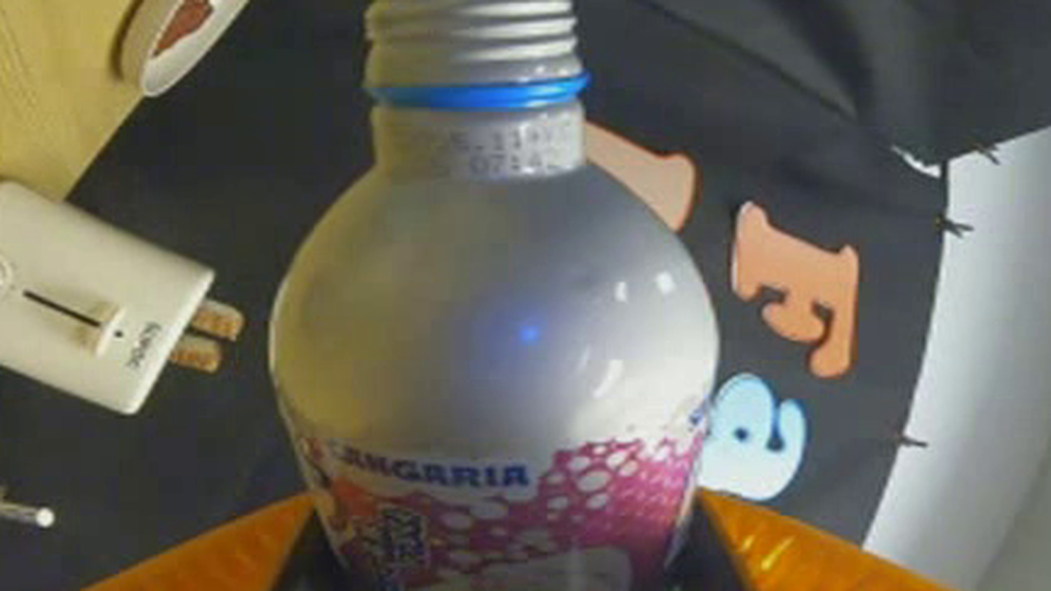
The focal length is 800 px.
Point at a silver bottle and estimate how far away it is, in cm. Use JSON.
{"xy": [497, 327], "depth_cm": 9.5}
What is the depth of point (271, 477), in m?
0.795
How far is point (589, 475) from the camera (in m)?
0.099
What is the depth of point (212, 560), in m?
0.114
